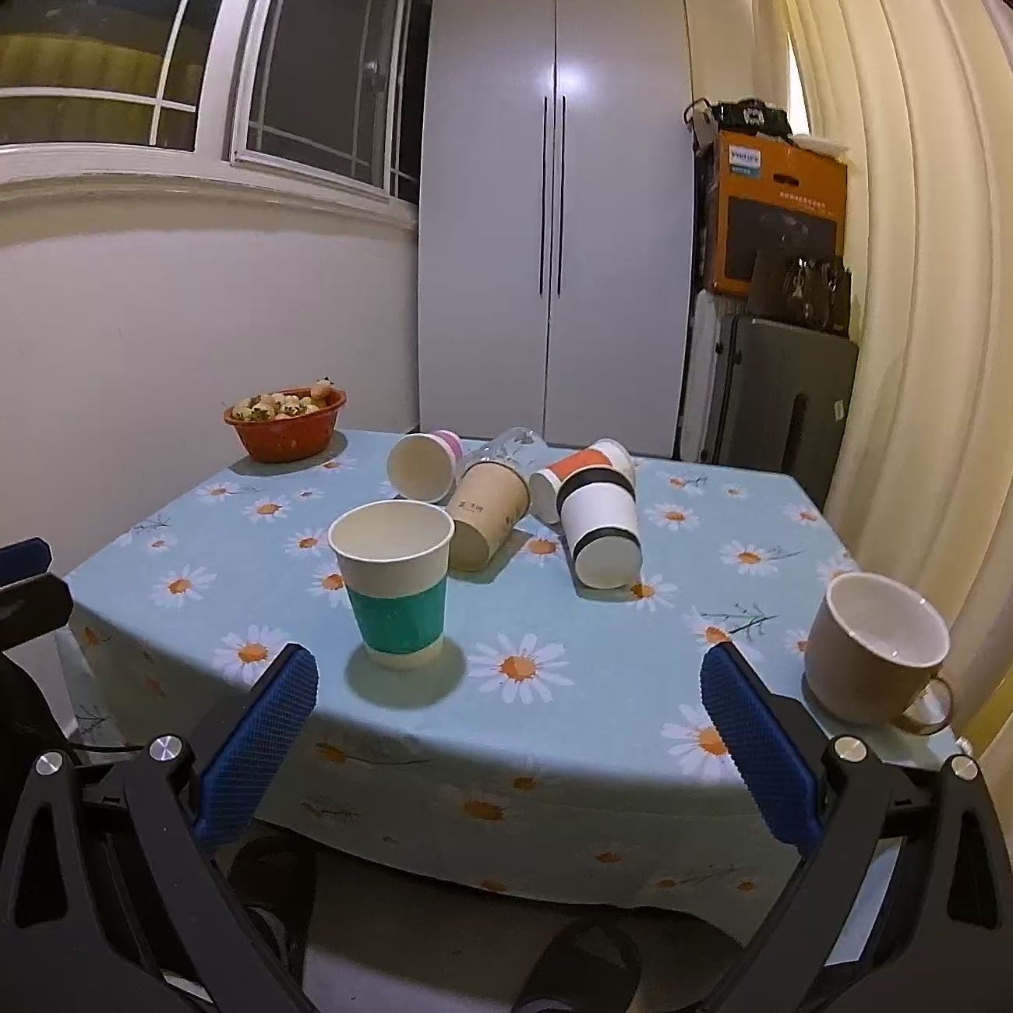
Give your best guess for how wide the teal-banded paper cup at pixel (383, 529) is.
Answer:
~5.9 cm
Measure the brown cup at pixel (492, 497) for me, longest side.
Answer:
~10.4 cm
What's the depth of the brown cup at pixel (492, 497) in this frame?
Answer:
~39.6 cm
What is the maximum extent of the teal-banded paper cup at pixel (383, 529)?
Answer:
~10.4 cm
I need the width of the brown cup at pixel (492, 497).
Answer:
~5.5 cm
